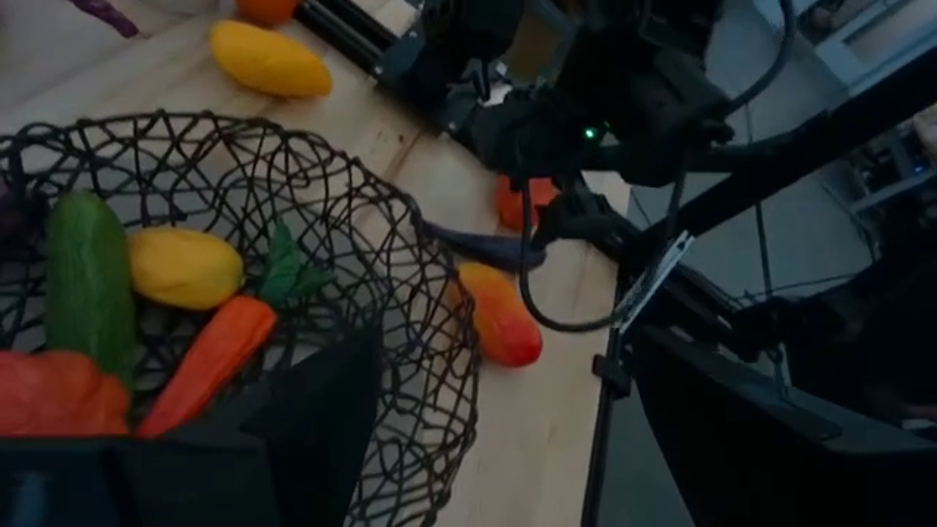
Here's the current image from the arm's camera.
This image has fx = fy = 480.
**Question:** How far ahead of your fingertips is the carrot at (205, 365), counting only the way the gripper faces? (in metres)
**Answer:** 0.171 metres

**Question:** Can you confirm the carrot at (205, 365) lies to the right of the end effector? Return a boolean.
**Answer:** false

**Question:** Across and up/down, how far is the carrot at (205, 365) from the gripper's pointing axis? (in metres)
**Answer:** 0.185 metres left; 0.110 metres down

